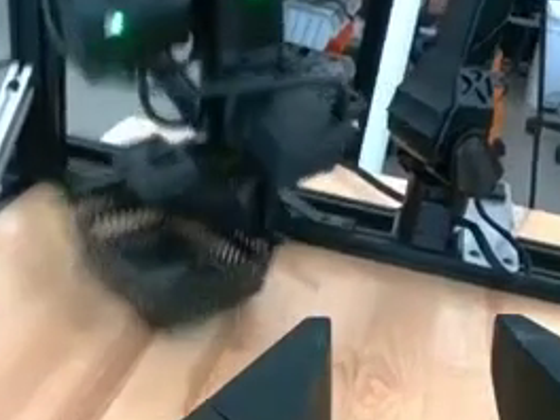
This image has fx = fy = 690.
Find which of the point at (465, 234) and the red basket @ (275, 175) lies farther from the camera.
no red basket in view

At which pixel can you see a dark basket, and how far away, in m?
(172, 264), 0.489 metres

